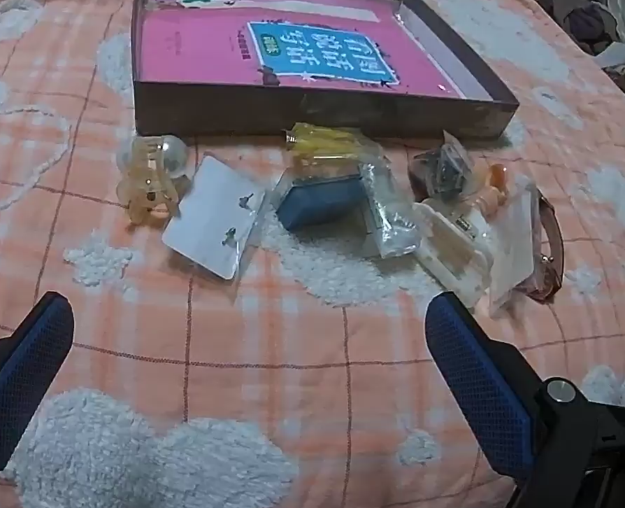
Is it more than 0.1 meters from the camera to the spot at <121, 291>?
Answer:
yep
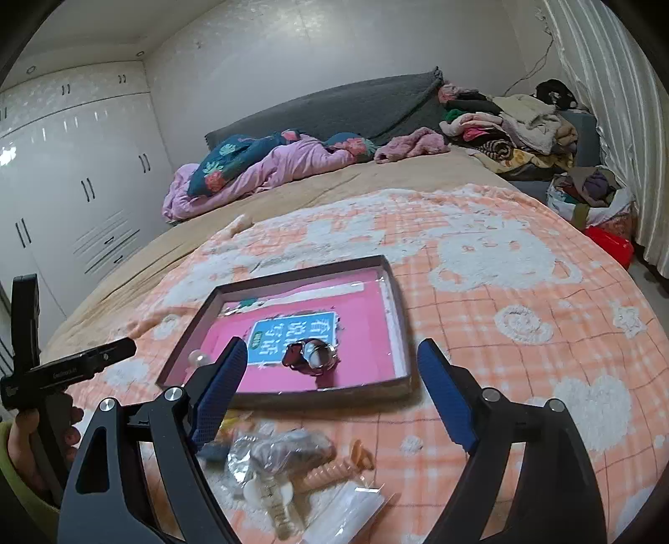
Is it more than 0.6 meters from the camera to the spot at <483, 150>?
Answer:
yep
